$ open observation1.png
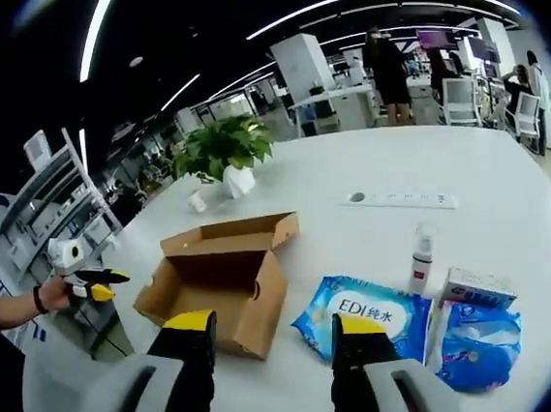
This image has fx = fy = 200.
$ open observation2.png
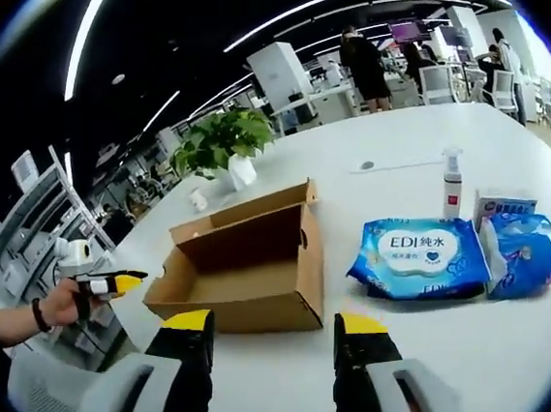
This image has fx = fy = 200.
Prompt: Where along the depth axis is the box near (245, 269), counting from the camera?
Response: 37.3 cm

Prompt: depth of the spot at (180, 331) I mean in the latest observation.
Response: 7.5 cm

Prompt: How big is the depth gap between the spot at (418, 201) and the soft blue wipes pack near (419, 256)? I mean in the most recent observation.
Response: 11.1 cm

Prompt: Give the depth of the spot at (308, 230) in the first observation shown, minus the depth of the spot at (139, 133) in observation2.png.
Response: -435.1 cm

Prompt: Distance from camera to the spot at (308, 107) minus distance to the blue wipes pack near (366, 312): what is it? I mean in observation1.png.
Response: 376.4 cm

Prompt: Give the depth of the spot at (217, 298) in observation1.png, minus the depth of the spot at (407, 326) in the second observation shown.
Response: 21.5 cm

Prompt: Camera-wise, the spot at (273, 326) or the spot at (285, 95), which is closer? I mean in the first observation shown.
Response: the spot at (273, 326)

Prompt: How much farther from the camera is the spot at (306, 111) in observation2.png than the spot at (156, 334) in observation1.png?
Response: 385.7 cm

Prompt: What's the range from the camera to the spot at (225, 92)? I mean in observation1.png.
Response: 535.7 cm

